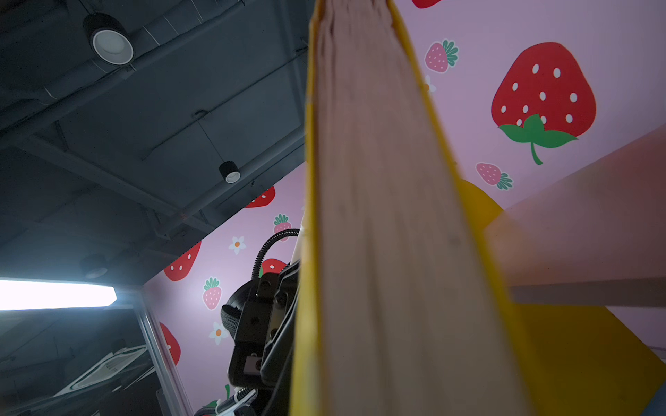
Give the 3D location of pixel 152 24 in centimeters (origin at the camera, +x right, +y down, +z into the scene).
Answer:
(-101.9, -96.5, 134.4)

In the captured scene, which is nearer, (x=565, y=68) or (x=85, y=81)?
(x=565, y=68)

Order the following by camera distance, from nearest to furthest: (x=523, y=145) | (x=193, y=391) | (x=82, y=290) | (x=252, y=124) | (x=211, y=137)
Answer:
(x=523, y=145) < (x=82, y=290) < (x=193, y=391) < (x=211, y=137) < (x=252, y=124)

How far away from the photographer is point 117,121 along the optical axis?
224.0cm

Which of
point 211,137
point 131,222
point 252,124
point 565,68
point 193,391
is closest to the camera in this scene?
point 565,68

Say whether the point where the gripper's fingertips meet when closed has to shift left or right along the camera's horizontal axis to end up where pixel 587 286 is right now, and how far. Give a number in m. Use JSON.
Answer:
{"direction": "right", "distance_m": 0.128}

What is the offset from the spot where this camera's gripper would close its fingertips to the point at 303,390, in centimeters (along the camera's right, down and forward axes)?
(-0.6, -0.3, -3.1)

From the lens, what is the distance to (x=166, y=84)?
2.300 metres

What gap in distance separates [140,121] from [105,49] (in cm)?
128.1

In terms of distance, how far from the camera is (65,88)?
4.397ft

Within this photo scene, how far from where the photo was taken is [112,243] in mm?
2456

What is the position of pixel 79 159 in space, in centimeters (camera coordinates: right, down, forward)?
(-201.6, -32.8, 188.3)

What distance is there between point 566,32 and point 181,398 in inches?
46.14

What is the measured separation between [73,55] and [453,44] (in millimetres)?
2362

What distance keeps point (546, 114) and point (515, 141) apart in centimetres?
8.6

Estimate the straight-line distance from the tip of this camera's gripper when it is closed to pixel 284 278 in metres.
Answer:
0.081

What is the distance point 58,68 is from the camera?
1.583 m

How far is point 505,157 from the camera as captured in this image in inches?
22.20

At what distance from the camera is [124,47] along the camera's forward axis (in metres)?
1.309

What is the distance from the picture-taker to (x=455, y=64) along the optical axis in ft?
1.764

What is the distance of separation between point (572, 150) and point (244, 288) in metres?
0.609

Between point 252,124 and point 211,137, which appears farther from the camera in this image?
point 252,124

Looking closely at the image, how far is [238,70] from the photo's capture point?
264.6 cm

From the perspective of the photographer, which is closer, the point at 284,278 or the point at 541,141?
the point at 284,278

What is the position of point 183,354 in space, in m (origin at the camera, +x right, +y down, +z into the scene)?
(-0.462, 0.449, 0.739)

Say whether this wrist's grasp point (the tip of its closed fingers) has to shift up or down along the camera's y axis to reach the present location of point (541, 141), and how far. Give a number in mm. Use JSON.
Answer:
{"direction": "up", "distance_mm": 168}

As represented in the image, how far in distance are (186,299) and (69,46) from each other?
1.942 metres
